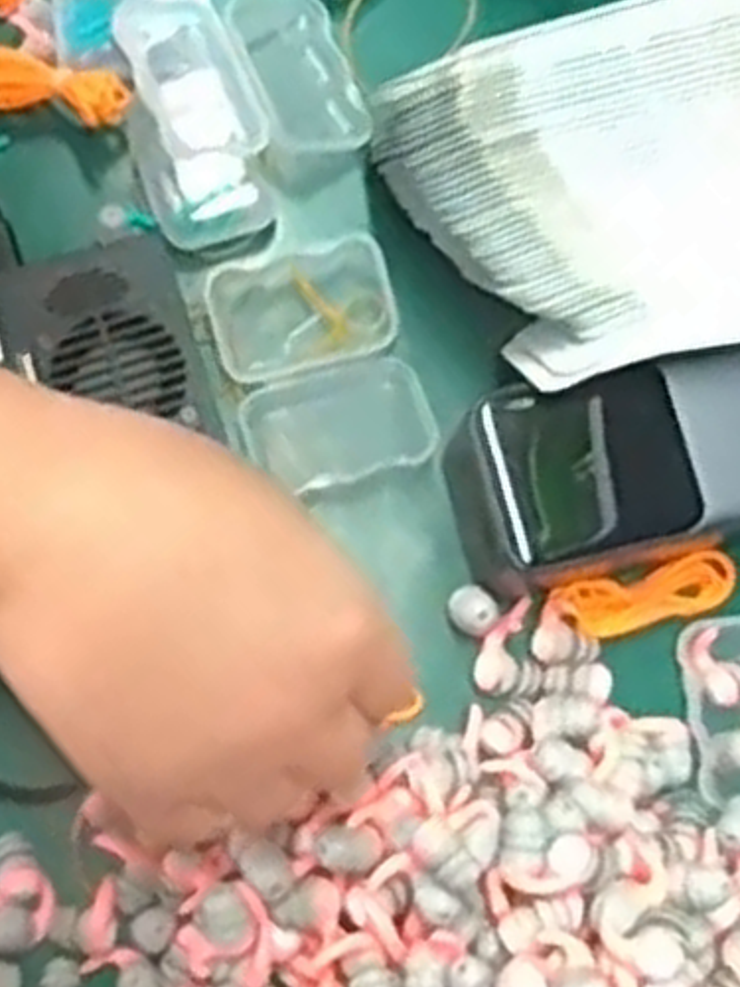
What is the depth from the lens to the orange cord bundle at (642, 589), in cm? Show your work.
Opposite edges: (556, 615), (737, 572)
True size across the view ~ 5.5 cm
Size in the image = sqrt((737 - 556)**2 + (615 - 572)**2) = 186 px
Focal length ~ 1460 px
Depth = focal length * true size / size in the image = 1460 * 5.5 / 186 = 43.2 cm
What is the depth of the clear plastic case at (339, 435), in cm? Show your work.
Opposite edges: (249, 455), (427, 401)
True size across the view ~ 5.7 cm
Size in the image = sqrt((427 - 249)**2 + (455 - 401)**2) = 186 px
Depth = focal length * true size / size in the image = 1460 * 5.7 / 186 = 44.7 cm
